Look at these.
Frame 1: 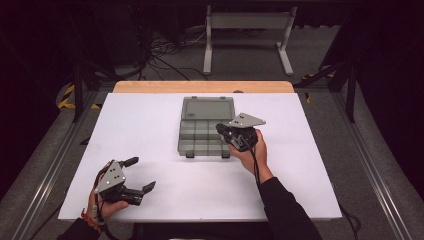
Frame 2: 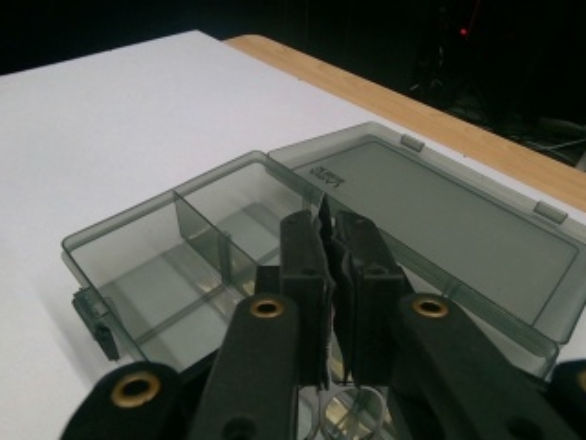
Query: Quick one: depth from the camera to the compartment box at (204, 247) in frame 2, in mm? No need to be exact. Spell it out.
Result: two hundred thirty-one millimetres
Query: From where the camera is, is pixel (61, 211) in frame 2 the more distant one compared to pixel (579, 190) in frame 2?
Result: no
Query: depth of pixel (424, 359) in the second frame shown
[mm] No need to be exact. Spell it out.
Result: sixty-one millimetres
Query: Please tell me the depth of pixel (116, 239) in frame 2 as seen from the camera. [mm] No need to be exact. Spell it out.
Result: two hundred thirteen millimetres
